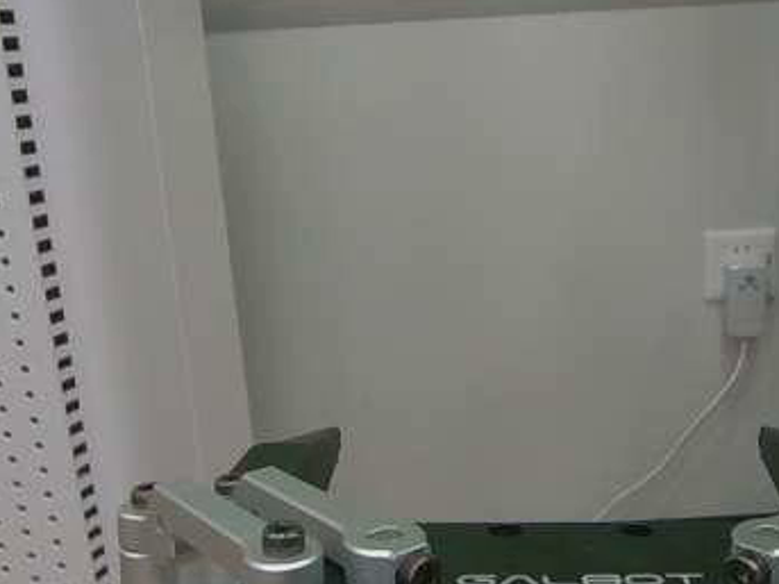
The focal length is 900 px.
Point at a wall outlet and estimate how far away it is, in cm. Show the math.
Location: (725, 248)
Edges: (707, 264), (773, 264)
Apparent span = 773 - 707 = 66 px
True span: about 7.5 cm
Depth = focal length * true span / apparent span = 900 * 7.5 / 66 = 102.3 cm
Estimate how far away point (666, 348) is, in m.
1.078
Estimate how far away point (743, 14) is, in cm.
98.3
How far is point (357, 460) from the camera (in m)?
1.106
